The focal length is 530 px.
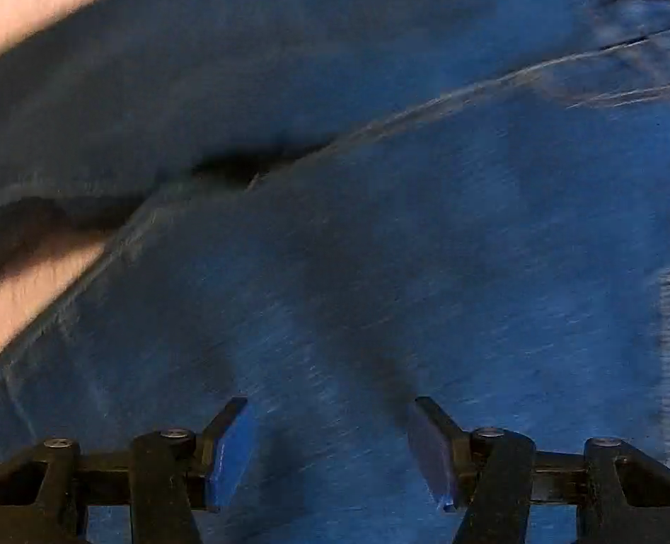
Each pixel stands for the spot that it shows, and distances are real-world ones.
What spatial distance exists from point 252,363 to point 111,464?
0.09m

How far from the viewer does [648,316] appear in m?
0.17

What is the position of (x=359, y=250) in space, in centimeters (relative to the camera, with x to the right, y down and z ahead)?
(0.9, -0.8, 18.3)

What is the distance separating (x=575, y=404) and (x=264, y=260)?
0.395 feet

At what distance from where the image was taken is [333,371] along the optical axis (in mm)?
172

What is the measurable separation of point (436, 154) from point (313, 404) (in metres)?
0.10

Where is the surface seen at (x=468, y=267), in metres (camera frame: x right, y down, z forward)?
(0.046, -0.002, 0.179)

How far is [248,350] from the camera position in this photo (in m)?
0.17

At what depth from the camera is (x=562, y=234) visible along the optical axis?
0.593 feet

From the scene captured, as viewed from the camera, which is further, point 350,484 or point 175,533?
point 350,484

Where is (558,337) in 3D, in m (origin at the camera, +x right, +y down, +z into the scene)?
(0.078, 0.023, 0.170)

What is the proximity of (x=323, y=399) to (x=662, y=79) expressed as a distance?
0.21m

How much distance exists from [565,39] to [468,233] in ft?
0.39

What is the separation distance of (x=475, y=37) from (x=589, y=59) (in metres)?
0.05

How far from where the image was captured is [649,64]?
0.663 feet

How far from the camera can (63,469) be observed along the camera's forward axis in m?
0.07

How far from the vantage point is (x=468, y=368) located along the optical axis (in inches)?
6.66

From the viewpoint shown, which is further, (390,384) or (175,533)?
(390,384)

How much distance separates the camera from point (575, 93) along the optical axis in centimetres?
19.8

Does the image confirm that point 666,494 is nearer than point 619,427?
Yes

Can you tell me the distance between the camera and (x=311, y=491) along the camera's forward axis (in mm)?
163
